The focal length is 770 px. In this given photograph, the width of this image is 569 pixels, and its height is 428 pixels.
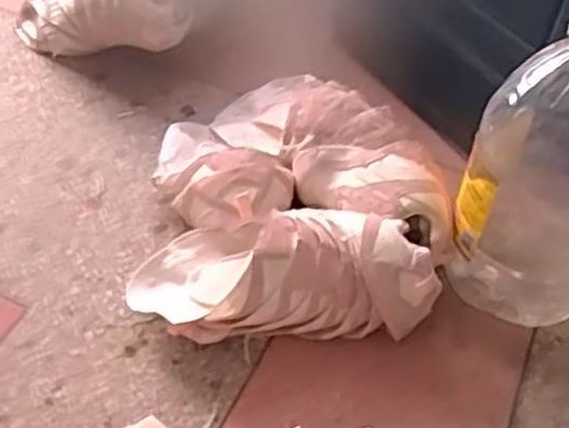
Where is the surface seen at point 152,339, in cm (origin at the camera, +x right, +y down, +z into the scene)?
(-16.5, 15.7, 96.4)

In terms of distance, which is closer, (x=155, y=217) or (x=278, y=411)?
(x=278, y=411)

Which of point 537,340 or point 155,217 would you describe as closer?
point 537,340

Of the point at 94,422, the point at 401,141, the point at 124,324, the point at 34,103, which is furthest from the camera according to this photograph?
the point at 34,103

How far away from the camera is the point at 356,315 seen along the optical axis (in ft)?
3.069

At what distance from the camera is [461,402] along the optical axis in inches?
36.56

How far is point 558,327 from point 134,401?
0.560 meters

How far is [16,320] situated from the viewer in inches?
38.01

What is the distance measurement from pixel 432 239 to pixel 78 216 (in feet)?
1.617

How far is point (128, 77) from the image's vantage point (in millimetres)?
1322

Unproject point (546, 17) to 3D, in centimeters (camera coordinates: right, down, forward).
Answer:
(34.5, -25.8, 101.9)

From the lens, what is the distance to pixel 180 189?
3.427 feet

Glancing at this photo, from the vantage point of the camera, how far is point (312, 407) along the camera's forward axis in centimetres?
91.4

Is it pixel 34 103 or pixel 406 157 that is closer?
pixel 406 157

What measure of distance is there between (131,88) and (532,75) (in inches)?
27.67

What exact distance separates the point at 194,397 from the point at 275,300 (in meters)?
0.151

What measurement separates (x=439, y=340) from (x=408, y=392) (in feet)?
0.279

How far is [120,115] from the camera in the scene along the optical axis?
126.3cm

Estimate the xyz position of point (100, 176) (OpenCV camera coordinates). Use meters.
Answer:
(-0.275, -0.057, 1.154)

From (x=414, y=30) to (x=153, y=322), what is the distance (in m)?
0.619

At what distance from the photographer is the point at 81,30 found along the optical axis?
1277 millimetres

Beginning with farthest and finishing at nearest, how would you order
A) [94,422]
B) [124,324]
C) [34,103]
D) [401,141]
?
[34,103], [401,141], [124,324], [94,422]

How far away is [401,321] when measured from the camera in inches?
37.20
